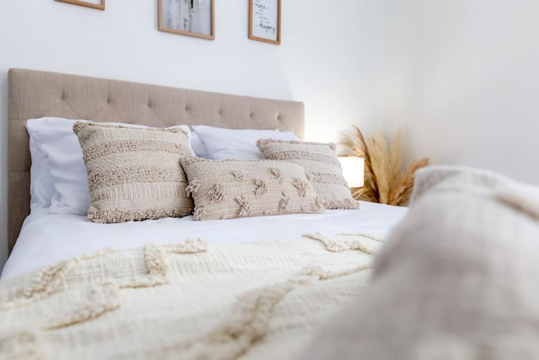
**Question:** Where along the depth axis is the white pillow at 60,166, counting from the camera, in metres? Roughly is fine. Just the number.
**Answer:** 2.1

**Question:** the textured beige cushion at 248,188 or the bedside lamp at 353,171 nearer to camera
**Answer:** textured beige cushion

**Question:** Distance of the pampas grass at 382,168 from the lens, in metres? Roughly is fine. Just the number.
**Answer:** 3.2

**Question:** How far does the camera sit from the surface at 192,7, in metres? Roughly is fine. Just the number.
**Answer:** 2.7

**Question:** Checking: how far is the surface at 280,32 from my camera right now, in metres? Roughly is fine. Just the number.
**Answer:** 2.9

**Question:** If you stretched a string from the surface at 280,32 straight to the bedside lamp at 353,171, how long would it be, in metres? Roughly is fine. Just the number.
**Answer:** 0.9

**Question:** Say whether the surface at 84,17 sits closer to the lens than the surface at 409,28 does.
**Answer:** Yes

